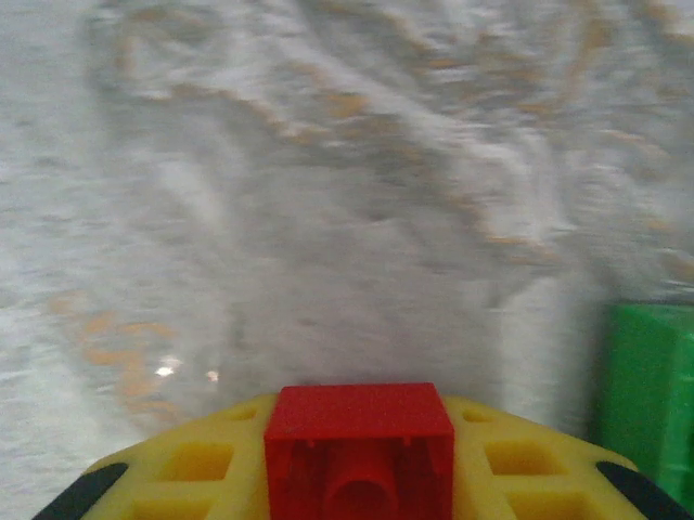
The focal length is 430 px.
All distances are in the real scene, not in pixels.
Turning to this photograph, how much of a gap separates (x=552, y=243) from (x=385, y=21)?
0.06 metres

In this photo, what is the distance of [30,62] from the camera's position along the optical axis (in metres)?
0.08

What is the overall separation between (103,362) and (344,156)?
0.228 ft

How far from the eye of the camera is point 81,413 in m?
0.10

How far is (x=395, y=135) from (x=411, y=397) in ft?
0.17

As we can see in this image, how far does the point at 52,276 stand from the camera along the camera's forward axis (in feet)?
0.30

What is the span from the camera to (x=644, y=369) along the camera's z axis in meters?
0.08

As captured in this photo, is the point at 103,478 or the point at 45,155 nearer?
the point at 103,478

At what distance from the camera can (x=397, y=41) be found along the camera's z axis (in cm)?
8.3

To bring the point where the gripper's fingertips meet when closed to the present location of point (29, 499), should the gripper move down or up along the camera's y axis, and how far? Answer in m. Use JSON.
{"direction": "down", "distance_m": 0.021}

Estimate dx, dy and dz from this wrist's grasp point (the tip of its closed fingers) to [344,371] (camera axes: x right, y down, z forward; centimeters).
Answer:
(-0.3, -1.1, 0.1)

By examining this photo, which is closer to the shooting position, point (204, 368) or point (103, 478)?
point (103, 478)

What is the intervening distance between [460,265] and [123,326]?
0.07 m

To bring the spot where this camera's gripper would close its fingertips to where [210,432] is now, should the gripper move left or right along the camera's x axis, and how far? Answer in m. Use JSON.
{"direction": "left", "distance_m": 0.026}

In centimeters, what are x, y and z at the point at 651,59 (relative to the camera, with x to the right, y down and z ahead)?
(6.0, -4.0, 8.4)

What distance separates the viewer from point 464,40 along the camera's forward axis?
0.08m

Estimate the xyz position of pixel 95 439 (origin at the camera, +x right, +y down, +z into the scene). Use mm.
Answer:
(-59, 41, 96)

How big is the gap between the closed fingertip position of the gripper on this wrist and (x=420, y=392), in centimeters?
1.7

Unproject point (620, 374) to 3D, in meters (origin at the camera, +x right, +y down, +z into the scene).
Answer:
(0.055, 0.023, 0.086)

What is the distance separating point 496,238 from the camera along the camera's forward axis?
0.09 meters

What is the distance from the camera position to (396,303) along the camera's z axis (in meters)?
0.09

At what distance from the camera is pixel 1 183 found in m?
0.09

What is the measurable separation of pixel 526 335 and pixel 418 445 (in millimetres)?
38

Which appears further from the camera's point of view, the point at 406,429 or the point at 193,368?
the point at 193,368

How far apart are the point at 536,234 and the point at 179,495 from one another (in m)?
0.08
